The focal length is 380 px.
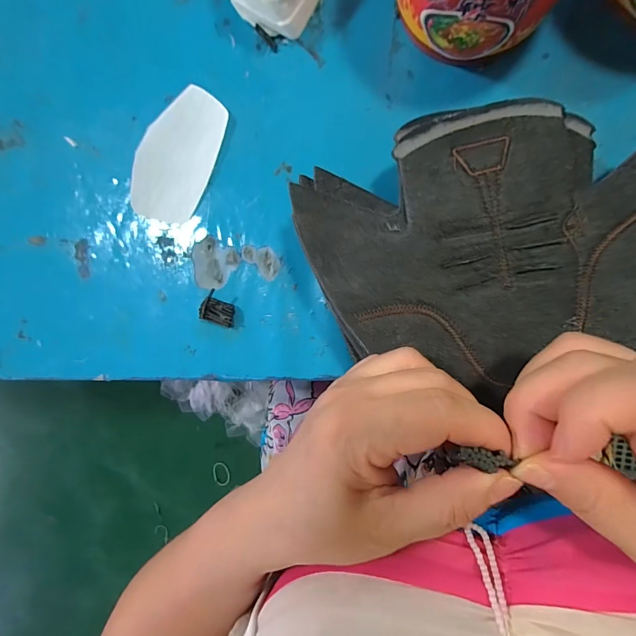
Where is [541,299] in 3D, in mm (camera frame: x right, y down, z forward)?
(117, -10, 199)

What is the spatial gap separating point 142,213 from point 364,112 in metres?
0.17

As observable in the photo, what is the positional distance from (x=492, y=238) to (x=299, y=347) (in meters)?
0.14

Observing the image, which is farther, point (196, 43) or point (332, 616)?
point (196, 43)

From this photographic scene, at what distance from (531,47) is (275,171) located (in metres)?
0.18

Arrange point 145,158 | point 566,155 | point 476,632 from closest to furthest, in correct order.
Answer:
point 476,632, point 566,155, point 145,158

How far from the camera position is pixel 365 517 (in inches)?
5.91

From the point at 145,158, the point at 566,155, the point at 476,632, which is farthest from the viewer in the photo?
the point at 145,158

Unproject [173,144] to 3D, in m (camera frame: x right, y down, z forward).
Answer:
(-0.101, -0.121, 0.278)

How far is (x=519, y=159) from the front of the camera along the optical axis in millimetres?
201

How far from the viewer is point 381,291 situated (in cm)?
21.1

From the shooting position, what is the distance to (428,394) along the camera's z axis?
150 mm

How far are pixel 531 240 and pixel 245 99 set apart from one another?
20.9 cm

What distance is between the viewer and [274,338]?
10.67 inches

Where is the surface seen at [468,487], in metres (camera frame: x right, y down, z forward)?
(0.058, 0.065, 0.144)

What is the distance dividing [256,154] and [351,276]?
0.13 meters

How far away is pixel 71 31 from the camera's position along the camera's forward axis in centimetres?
29.5

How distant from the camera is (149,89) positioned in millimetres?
285

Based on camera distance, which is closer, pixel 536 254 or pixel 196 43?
pixel 536 254

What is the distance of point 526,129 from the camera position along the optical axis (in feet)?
0.66

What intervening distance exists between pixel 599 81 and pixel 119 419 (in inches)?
51.64

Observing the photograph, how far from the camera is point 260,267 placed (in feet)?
0.90

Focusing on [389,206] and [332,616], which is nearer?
[332,616]
